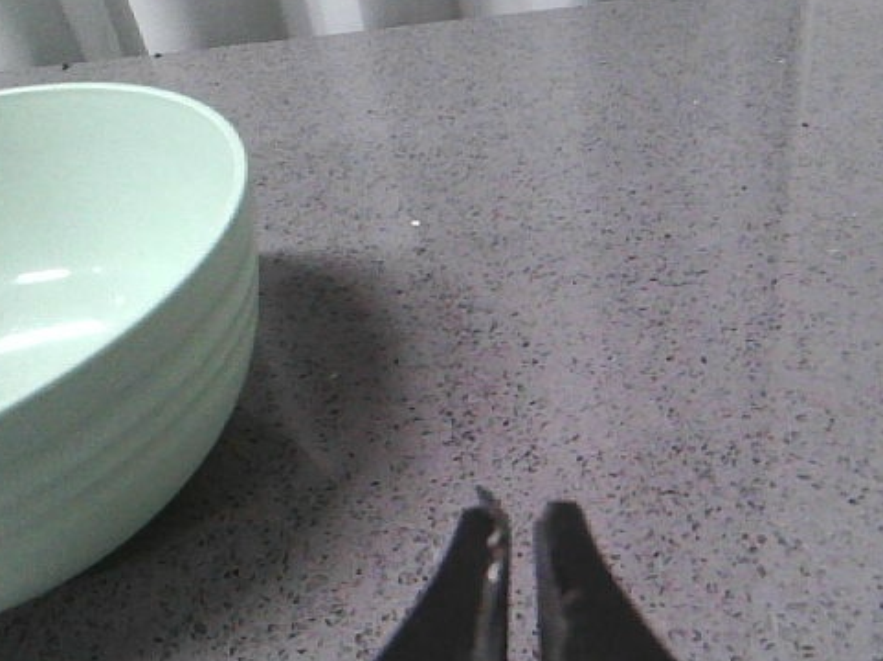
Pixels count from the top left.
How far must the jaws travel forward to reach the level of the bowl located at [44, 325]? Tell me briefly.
The bowl: 219 mm.
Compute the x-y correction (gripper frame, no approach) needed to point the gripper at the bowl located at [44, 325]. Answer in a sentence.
It's 170 mm to the left and 48 mm down in the gripper's frame.
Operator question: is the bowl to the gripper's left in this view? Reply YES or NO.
YES
